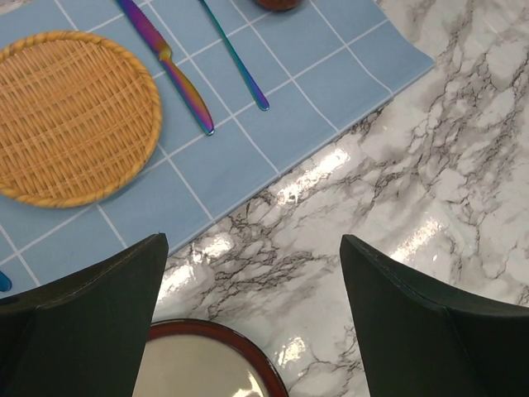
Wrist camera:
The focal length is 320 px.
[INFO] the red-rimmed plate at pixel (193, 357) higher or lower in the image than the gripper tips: lower
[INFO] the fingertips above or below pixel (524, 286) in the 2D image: above
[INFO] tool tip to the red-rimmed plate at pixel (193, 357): 199mm
